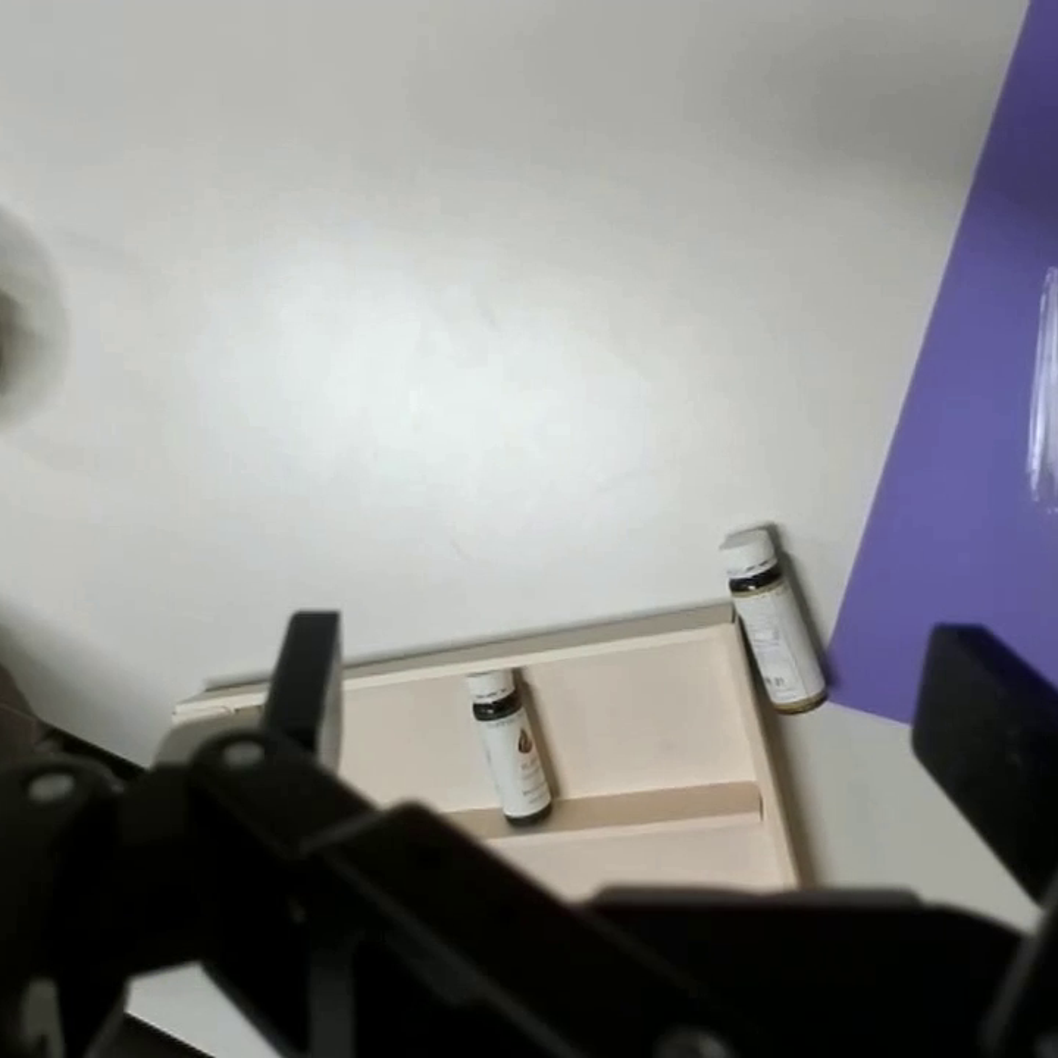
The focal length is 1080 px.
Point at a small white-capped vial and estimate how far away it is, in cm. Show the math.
Location: (778, 637)
Edges: (738, 531), (805, 710)
Span in the image = √((805 − 738)² + (710 − 531)²) = 191 px
Real span ≈ 8.2 cm
Distance = focal length × real span ÷ span in the image = 1080 × 8.2 ÷ 191 = 46.4 cm
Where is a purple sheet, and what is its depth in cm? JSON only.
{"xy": [967, 560], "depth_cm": 44.3}
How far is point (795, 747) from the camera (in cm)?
49.0
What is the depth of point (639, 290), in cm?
45.3
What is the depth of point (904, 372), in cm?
43.2
